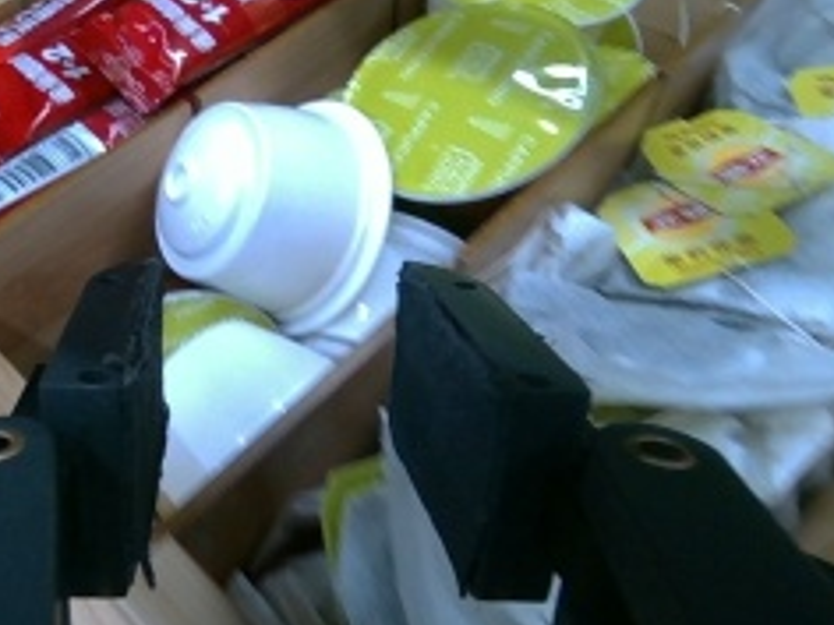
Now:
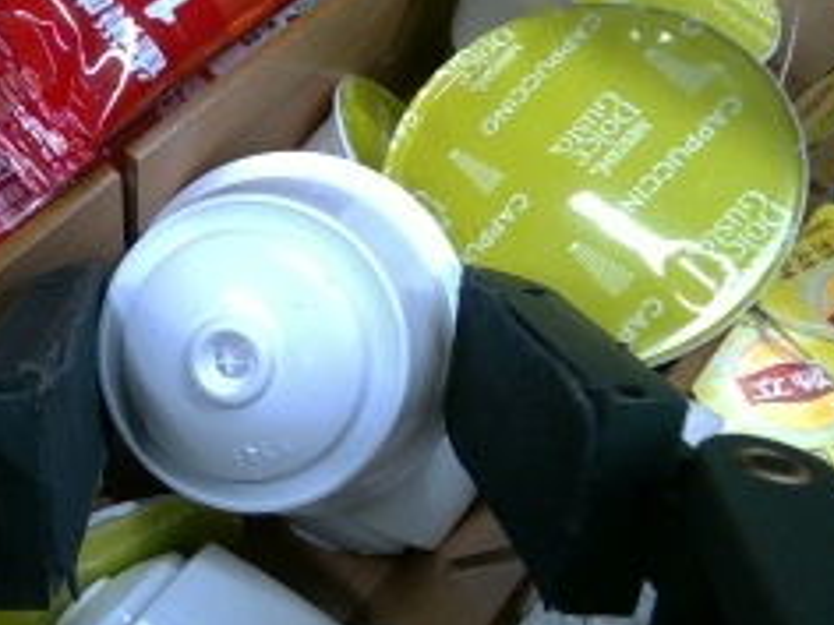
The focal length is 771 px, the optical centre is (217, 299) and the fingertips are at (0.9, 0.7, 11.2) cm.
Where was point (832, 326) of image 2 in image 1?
[714, 179]
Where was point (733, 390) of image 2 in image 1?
[639, 226]
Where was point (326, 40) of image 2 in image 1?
[333, 36]
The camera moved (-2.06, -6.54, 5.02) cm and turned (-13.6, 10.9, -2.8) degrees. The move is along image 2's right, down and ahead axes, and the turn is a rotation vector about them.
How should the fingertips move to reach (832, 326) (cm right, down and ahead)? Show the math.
Same point in image 1: (714, 179)
Lens distortion: small
Corrected for the turn = (714, 179) rotated by (13.6, -10.9, 2.8) degrees = (558, 23)
Parallax in y = 23 - 326 = -303 px
Pixels from centre = 23 - 299 = -276 px
Depth = (focal length × move down - pixels from centre × move ahead) / parallax = (771 × (-6.54) - (-276) × 5.02) / (-303) = (-5042.34 - (-1385.52)) / (-303) = -3656.82 / (-303) = 12.1 cm
Right of the camera = (x - centre x) × depth / focal length = (832 - 217) × 12.1 / 771 = 9.7 cm
Down from the camera = (y - centre y) × depth / focal length = (326 - 299) × 12.1 / 771 = 0.4 cm
From the fingertips = (right, down, depth) - fingertips = (9.7, 0.4, 12.1) - (0.9, 0.7, 11.2) = (8.8, -0.3, 0.9) cm
Between the fingers? no
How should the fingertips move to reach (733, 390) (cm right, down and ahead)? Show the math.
Same point in image 1: (639, 226)
Lens distortion: small
Corrected for the turn = (639, 226) rotated by (13.6, -10.9, 2.8) degrees = (486, 64)
Parallax in y = 64 - 390 = -326 px
Pixels from centre = 64 - 299 = -235 px
Depth = (focal length × move down - pixels from centre × move ahead) / parallax = (771 × (-6.54) - (-235) × 5.02) / (-326) = (-5042.34 - (-1179.7)) / (-326) = -3862.64 / (-326) = 11.8 cm
Right of the camera = (x - centre x) × depth / focal length = (733 - 217) × 11.8 / 771 = 7.9 cm
Down from the camera = (y - centre y) × depth / focal length = (390 - 299) × 11.8 / 771 = 1.4 cm
From the fingertips = (right, down, depth) - fingertips = (7.9, 1.4, 11.8) - (0.9, 0.7, 11.2) = (7.0, 0.7, 0.6) cm
Between the fingers? no
